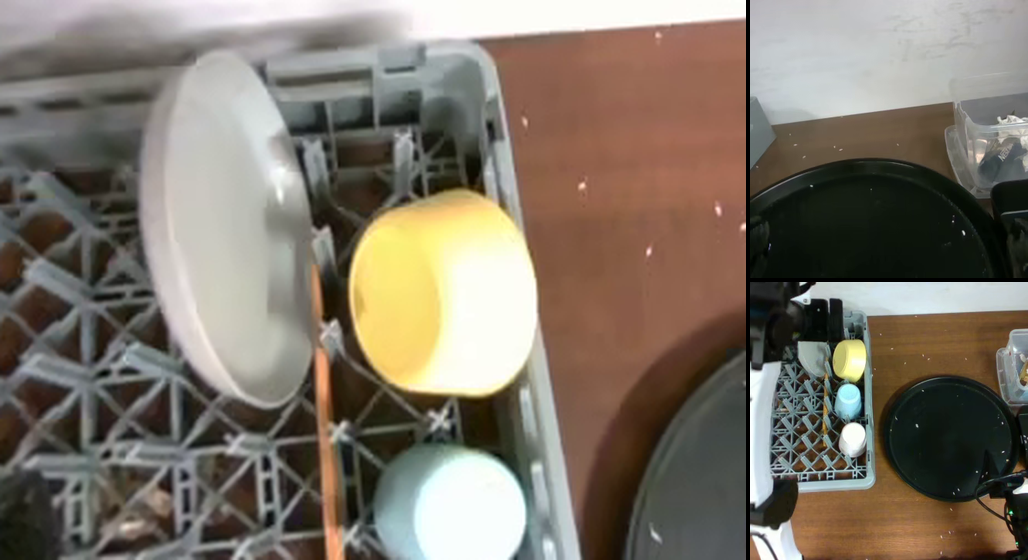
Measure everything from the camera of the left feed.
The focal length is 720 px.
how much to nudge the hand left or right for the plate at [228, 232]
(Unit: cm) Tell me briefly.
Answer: 10.1 centimeters left, more or less.
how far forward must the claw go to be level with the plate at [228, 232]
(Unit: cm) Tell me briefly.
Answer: The plate at [228, 232]: 29.2 centimeters.
